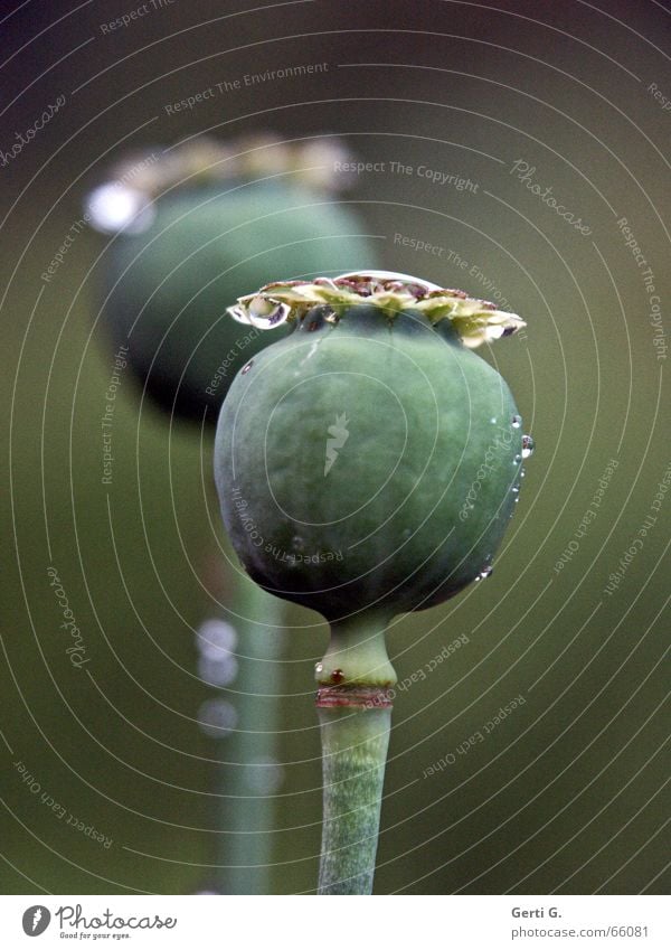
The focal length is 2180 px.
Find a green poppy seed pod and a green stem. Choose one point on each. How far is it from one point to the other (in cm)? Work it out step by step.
Green poppy seed pod: at (369, 447), depth: about 28.3 cm
Green stem: at (352, 751), depth: about 28.9 cm
Offset across the image: about 4.0 cm
Depth offset = 28.9 - 28.3 = 0.6 cm
Straight-line distance = sqrt(offset across the image^2 + depth offset^2) = sqrt(4.0^2 + 0.6^2) = 4.0 cm
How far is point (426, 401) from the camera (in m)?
0.28
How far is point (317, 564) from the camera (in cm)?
28.8
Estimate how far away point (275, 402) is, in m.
0.29
